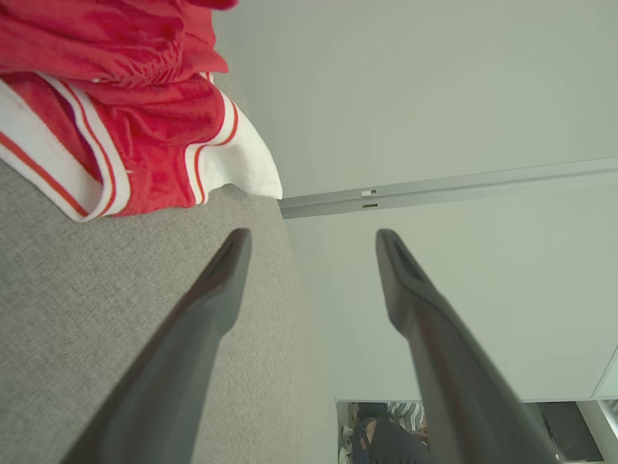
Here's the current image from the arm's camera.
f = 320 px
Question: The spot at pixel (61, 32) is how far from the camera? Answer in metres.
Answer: Close to 0.099 metres.

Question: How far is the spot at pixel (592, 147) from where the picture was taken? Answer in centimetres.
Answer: Somewhere near 64.2 centimetres.

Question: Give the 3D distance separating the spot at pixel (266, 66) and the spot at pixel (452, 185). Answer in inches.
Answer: Looks like 19.4 inches.

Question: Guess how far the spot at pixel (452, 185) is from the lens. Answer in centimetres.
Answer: The camera is 73.4 centimetres from the spot at pixel (452, 185).

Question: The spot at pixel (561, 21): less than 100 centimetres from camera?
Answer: yes

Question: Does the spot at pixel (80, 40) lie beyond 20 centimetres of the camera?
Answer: no

